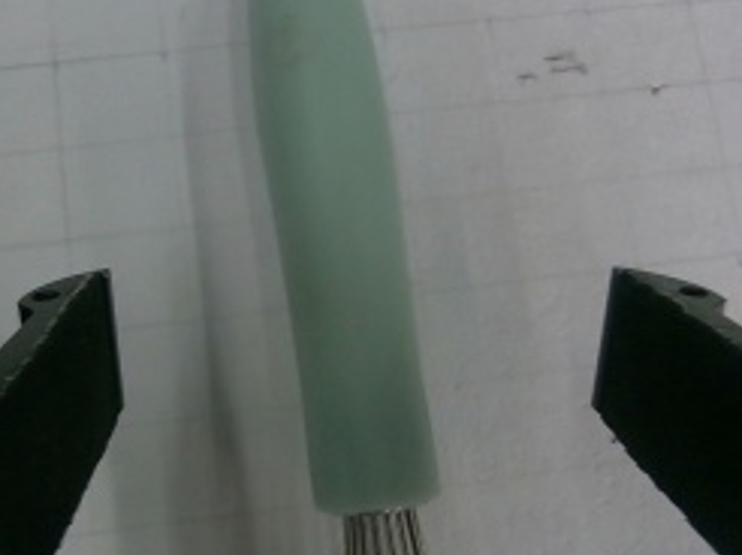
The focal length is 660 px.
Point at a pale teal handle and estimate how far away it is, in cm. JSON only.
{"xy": [318, 88], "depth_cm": 12.0}
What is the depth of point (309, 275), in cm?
11.6
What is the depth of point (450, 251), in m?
0.139
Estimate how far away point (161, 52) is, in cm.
14.3
